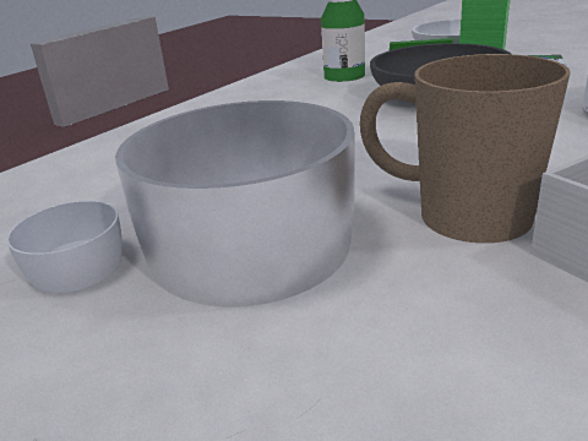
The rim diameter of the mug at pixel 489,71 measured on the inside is 7 cm.
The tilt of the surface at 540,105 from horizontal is 86°.
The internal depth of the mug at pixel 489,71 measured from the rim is 8 cm.
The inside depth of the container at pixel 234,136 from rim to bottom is 6 cm.
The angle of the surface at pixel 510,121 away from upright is 4°.
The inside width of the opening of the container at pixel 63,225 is 6 cm.
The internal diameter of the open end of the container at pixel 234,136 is 12 cm.
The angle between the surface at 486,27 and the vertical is 0°.
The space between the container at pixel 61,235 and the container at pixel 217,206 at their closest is 1 cm.
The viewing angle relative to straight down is 61°.
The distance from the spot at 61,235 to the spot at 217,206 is 14 cm.
